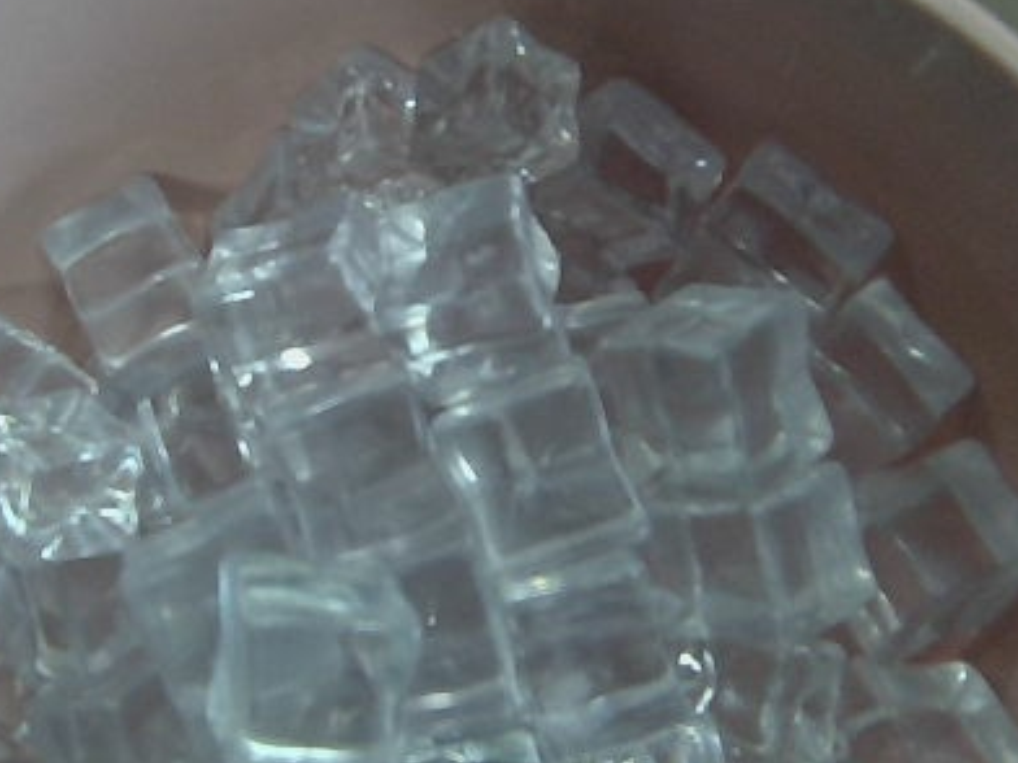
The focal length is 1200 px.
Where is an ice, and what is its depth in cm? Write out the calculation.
Pixel: (954, 543)
Opposite edges: (863, 478), (987, 625)
Apparent span = √((987 − 863)² + (625 − 478)²) = 192 px
Actual span ≈ 2.8 cm
Depth = focal length × actual span / apparent span = 1200 × 2.8 / 192 = 17.5 cm
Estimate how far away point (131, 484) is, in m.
0.170
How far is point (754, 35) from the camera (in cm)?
14.4
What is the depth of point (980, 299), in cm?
15.9
